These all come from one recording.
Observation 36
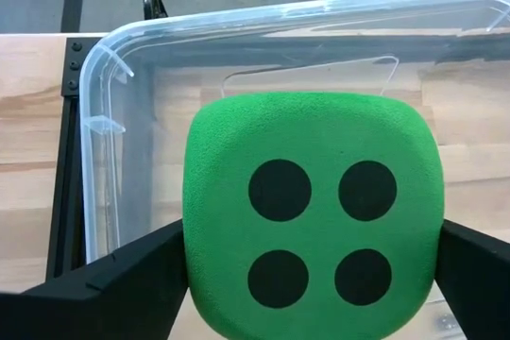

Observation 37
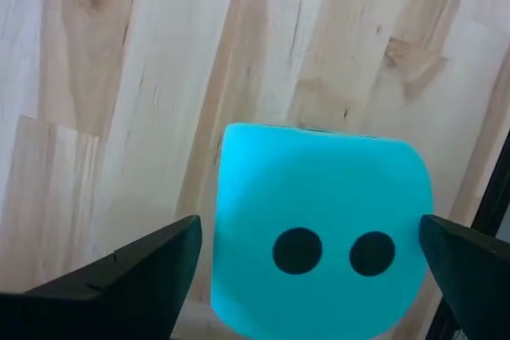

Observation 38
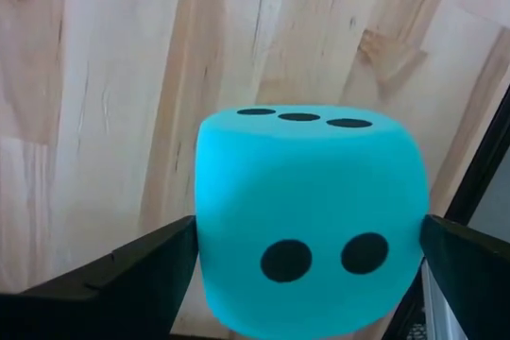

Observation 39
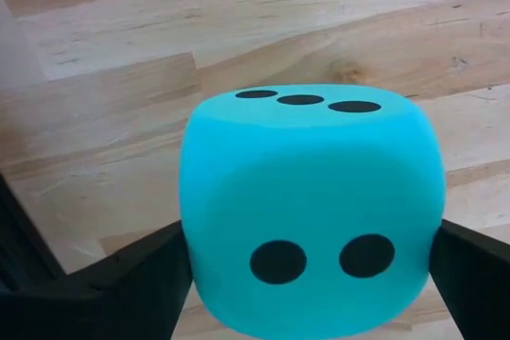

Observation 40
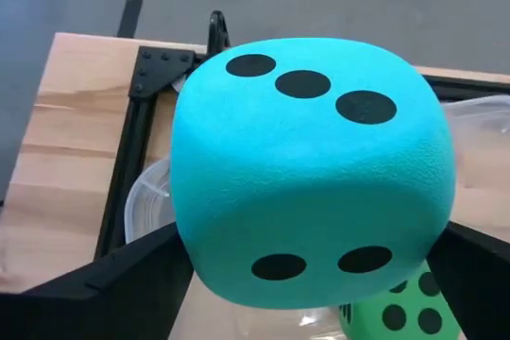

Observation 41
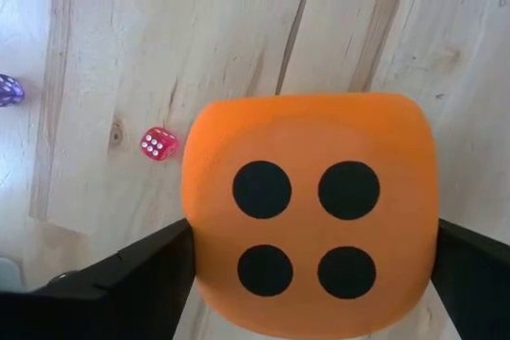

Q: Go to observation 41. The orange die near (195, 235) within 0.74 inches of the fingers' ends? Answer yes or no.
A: No
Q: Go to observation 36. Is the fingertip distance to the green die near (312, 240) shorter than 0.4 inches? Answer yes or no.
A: No
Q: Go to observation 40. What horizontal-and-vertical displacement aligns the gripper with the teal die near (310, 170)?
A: 0.2 inches left and 1.3 inches up
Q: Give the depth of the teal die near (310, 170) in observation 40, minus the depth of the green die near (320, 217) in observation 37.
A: -1.2 inches
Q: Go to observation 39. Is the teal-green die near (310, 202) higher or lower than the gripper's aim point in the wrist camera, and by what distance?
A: 0.8 inches up
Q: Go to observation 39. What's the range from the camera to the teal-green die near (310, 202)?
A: About 3.1 inches
